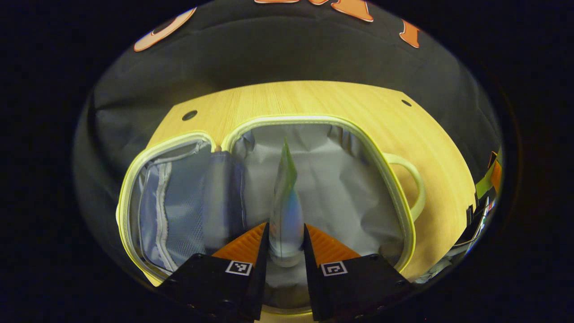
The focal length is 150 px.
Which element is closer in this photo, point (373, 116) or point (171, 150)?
point (171, 150)

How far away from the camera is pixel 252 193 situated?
0.21m

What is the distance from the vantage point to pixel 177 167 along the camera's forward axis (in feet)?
0.69

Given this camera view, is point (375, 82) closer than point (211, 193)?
No

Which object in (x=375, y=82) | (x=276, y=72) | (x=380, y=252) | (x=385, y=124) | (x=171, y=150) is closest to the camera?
(x=380, y=252)

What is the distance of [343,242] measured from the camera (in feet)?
0.52

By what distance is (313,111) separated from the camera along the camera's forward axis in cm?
35.2

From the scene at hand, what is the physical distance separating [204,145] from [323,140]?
0.21 m

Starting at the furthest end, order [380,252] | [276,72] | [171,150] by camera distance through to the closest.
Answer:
1. [276,72]
2. [171,150]
3. [380,252]

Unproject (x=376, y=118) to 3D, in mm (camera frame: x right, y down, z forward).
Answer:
(264, -151, 344)

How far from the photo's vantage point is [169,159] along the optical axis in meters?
0.22

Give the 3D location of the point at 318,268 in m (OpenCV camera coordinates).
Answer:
(0.019, 0.072, 0.063)

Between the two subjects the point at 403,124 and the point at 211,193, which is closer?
the point at 211,193

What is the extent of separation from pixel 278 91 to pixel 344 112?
0.737ft

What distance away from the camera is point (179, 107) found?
404mm

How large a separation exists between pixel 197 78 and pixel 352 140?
1.667 feet

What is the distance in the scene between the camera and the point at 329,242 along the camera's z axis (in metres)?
0.10

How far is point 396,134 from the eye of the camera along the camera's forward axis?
0.31 metres

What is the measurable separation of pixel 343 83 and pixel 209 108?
51.0 centimetres

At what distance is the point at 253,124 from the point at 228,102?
0.27 meters

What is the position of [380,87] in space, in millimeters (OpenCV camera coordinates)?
(453, -421, 490)

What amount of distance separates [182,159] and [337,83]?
58.7 centimetres

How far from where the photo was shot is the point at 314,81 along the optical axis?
456 millimetres
